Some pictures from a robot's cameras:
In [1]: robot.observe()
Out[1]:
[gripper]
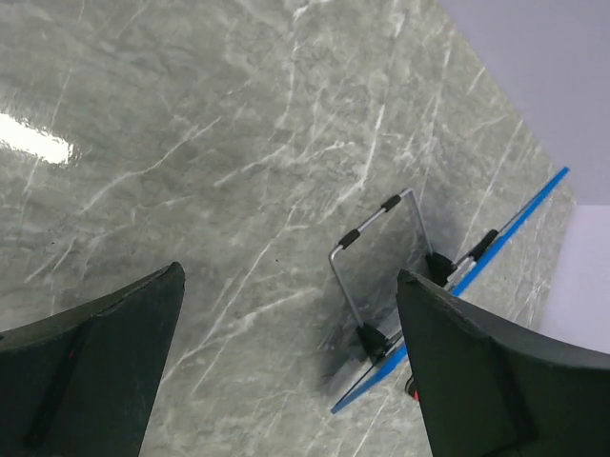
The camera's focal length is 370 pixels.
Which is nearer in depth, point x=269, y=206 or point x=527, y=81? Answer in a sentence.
Pretty sure it's point x=269, y=206.
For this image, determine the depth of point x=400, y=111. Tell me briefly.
Estimated at 44.8 centimeters.
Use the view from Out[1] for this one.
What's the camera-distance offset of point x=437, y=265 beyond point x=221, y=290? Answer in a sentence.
Point x=437, y=265 is farther by 17.1 centimeters.
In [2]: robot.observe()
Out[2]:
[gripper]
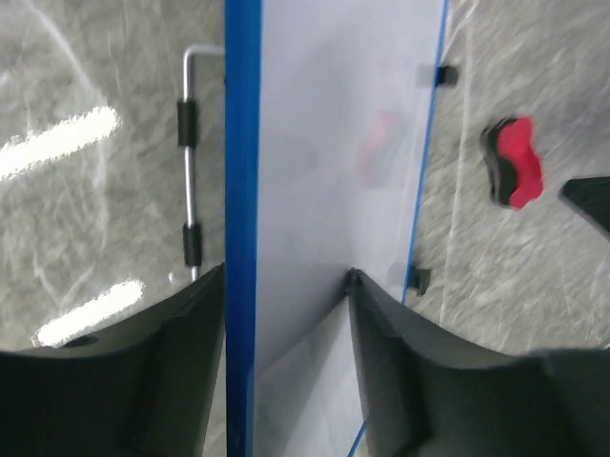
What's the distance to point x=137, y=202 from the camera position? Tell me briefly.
Close to 21.8 centimeters.
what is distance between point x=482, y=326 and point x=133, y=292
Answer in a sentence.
That's roughly 31.5 centimeters.
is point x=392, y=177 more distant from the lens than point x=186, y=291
Yes
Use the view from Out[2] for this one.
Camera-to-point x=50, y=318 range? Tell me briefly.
Close to 21.8 centimeters.
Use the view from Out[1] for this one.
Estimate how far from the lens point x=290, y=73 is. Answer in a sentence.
I'd say 34.9 centimeters.
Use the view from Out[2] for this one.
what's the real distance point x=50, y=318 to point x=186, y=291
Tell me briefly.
Looks like 15.9 centimeters.
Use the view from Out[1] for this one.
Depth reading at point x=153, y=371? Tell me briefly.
Roughly 12.2 centimeters from the viewpoint.
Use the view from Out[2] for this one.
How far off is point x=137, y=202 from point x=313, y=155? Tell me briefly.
15.0 centimeters or so.
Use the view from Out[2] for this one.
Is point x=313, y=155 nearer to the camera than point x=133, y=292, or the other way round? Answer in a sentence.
Point x=313, y=155 sits closer.
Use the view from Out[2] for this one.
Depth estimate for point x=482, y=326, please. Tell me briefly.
Estimated at 36.3 centimeters.
